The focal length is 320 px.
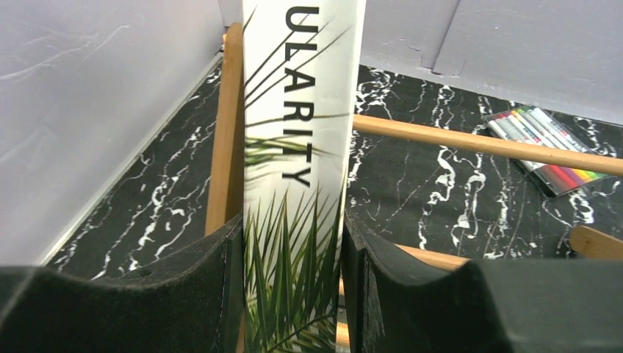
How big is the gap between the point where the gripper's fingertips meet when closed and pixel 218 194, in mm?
58

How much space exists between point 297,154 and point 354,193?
300 millimetres

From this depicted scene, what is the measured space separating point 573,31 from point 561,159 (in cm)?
28.5

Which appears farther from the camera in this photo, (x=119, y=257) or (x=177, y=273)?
(x=119, y=257)

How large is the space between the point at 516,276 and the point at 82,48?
46.2 cm

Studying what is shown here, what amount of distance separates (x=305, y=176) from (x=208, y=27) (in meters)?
0.568

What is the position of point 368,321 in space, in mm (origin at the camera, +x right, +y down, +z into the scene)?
(14, 35, 79)

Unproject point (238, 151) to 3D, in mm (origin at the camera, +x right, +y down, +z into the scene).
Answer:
(-42, -16, 179)

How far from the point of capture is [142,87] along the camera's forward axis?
1.515 feet

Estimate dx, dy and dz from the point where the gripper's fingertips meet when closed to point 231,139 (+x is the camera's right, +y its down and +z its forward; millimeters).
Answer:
(-37, -40, 27)

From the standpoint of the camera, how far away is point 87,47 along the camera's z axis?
36.5cm

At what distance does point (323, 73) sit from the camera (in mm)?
100

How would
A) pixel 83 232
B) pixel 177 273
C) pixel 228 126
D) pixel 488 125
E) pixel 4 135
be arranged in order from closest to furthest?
pixel 177 273 → pixel 228 126 → pixel 4 135 → pixel 83 232 → pixel 488 125

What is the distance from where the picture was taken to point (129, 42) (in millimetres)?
419

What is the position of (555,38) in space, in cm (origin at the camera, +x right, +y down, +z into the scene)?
(34.6, -20.1, 44.8)

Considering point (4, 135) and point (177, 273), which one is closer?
point (177, 273)

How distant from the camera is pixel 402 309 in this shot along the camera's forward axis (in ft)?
0.172

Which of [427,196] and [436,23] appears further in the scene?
[436,23]

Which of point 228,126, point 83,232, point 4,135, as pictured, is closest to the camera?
point 228,126

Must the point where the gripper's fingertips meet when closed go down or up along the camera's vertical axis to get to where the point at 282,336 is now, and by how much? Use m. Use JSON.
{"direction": "down", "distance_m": 0.042}

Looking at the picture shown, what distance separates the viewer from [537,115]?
47.2 cm

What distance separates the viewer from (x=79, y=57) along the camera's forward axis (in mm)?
360

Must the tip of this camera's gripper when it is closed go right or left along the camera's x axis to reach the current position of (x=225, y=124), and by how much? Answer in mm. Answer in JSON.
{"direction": "left", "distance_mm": 40}

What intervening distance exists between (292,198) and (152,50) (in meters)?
0.460

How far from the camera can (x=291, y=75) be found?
0.330 ft

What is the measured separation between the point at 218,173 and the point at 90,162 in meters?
0.332

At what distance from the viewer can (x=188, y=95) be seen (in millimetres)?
493
